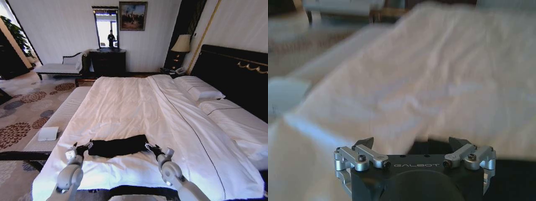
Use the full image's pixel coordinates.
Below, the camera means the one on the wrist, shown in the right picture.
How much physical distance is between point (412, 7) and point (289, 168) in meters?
2.976

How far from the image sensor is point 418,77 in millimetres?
477

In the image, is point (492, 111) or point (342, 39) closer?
point (492, 111)

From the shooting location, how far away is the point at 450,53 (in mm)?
608

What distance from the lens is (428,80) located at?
46.2cm

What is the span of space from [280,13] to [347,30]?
188.3cm

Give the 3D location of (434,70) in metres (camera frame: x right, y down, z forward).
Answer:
(0.097, -0.100, 0.509)

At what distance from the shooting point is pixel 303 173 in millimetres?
249

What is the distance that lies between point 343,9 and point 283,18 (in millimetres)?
1667

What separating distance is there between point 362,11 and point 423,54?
8.610 ft

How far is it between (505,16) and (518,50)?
2.161ft

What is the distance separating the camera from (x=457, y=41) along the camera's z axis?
706 mm

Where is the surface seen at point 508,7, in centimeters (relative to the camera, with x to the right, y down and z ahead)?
(177.8, -162.8, 278.1)

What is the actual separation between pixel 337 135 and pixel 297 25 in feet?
11.992

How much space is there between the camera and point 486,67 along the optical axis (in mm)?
519

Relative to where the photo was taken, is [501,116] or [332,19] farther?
[332,19]

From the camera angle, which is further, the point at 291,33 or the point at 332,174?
the point at 291,33

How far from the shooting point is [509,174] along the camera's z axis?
0.251 m

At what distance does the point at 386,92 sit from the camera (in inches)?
16.26

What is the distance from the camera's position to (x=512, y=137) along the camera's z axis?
0.324m

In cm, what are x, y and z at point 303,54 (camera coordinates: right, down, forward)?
(-126.4, -61.5, 208.4)

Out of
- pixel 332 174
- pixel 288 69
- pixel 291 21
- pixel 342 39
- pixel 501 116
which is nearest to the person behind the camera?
pixel 332 174

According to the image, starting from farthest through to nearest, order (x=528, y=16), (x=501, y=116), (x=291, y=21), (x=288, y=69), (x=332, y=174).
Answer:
1. (x=291, y=21)
2. (x=288, y=69)
3. (x=528, y=16)
4. (x=501, y=116)
5. (x=332, y=174)
